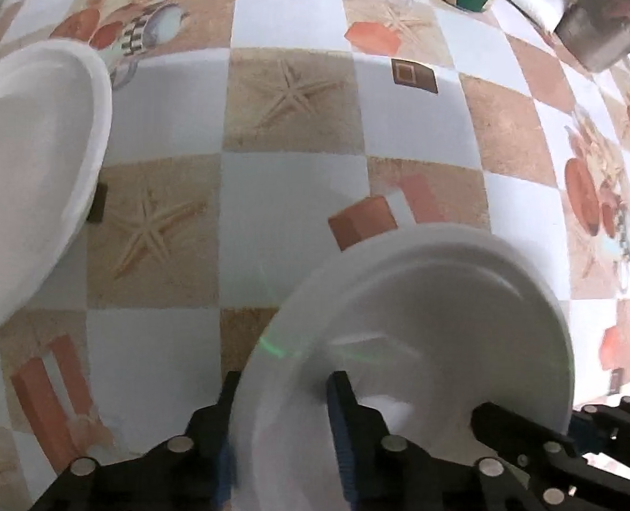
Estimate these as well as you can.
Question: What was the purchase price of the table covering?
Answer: The photo cannot show that.

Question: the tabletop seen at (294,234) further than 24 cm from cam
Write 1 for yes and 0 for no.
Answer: 0

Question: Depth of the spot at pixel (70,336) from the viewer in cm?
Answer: 11.7

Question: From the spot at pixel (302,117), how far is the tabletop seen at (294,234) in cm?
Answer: 5.7

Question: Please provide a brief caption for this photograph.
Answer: Robot grippers at a white bowl

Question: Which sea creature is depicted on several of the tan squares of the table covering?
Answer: A starfish

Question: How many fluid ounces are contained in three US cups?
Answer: Three US cups contain 24 US fluid ounces.

